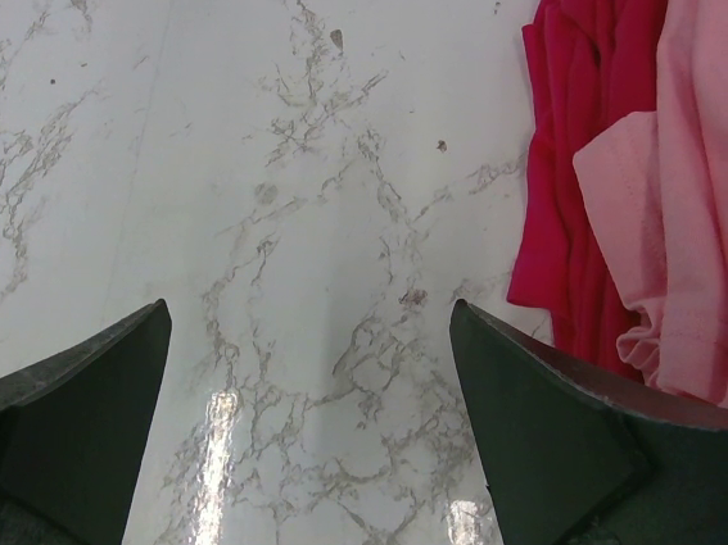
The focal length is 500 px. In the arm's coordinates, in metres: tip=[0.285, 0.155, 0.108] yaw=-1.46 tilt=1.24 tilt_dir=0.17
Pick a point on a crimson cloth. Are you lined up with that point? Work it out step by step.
Crimson cloth: at (592, 37)
Spot straight below the gripper: (345, 362)
Gap right in the picture ≈ 0.121 m
Gap up in the picture ≈ 0.131 m
Picture right, in the arm's axes = (cos(yaw), sin(yaw)) = (cos(-1.46), sin(-1.46)) = (0.111, -0.994)
Picture up, in the arm's axes = (-sin(yaw), cos(yaw)) = (0.994, 0.111)
Move = gap right × picture right + gap up × picture up = 0.121 × (0.111, -0.994) + 0.131 × (0.994, 0.111) = (0.144, -0.106) m
Goal = tip + move = (0.285, 0.155) + (0.144, -0.106) = (0.429, 0.049) m
Distance to move = √(0.144² + (-0.106)²) = 0.179 m
Lined up (within 0.02 m)? 0.179 ≥ 0.02, so no
